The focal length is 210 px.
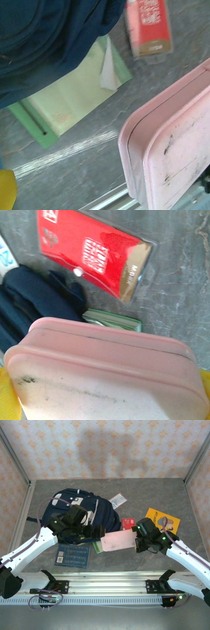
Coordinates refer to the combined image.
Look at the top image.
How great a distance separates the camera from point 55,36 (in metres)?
0.182

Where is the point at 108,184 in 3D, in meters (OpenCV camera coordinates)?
(0.005, 0.115, 0.311)

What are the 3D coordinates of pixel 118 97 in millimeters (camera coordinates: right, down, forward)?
(20, -11, 303)

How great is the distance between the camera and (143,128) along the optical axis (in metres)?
0.121

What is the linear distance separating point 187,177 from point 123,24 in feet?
0.718

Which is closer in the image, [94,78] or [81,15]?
[81,15]

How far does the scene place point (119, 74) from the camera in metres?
0.279

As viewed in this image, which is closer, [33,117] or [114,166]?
[33,117]

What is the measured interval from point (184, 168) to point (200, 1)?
13.26 inches

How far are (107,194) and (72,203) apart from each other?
0.051 metres

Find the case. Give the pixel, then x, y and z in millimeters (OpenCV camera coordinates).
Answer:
[200,128], at (65, 16, 141)

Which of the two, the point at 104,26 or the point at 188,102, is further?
the point at 104,26

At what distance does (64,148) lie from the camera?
273 millimetres

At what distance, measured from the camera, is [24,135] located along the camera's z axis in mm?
249

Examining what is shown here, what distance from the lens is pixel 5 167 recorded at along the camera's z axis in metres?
0.242

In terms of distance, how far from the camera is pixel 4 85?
0.179 metres

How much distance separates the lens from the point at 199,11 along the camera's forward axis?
36.4cm

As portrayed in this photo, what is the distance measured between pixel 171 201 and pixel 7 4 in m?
0.186
